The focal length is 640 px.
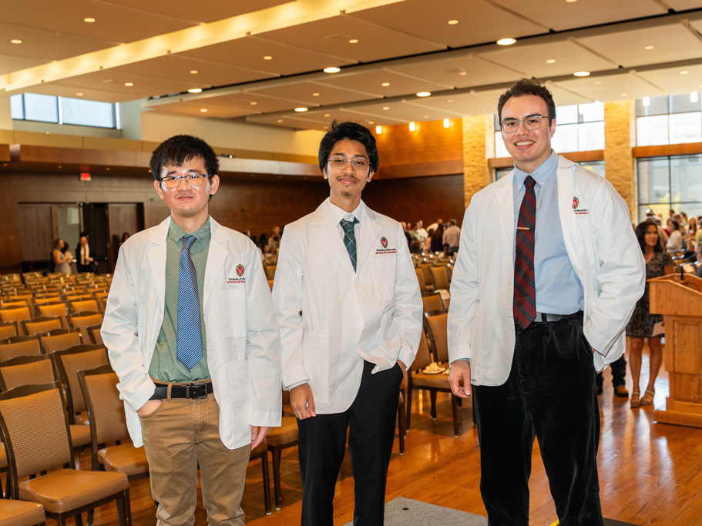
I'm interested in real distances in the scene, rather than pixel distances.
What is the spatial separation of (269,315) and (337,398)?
1.34 feet

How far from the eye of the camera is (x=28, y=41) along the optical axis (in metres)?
10.4

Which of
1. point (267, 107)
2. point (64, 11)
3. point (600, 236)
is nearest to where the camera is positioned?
point (600, 236)

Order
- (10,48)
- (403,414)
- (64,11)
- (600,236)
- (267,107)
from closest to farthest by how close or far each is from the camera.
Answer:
(600,236) → (403,414) → (64,11) → (10,48) → (267,107)

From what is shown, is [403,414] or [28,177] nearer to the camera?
[403,414]

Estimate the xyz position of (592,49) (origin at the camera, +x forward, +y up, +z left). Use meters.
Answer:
(10.93, 3.69, -4.18)

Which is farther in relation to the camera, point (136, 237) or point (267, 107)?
point (267, 107)

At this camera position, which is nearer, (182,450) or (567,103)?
(182,450)

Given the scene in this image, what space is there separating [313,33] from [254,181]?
13484 millimetres

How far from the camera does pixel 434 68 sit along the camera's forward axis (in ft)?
40.0

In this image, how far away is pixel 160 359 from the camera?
7.26 ft

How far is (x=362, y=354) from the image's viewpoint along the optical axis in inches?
93.6

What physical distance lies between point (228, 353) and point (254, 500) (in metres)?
2.15

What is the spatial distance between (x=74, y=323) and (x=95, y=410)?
10.8ft

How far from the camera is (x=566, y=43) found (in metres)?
10.4

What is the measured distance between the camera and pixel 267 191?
23.5 metres

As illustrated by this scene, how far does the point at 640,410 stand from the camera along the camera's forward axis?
5.52m

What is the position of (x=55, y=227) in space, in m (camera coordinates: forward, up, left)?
(18.10, 1.00, 8.37)

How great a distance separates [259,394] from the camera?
2236 millimetres

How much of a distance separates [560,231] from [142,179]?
19.2 meters

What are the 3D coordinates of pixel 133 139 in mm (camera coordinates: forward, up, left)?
(18520, 3581, 6310)

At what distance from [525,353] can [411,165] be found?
75.1ft

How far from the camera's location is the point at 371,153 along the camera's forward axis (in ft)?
8.21
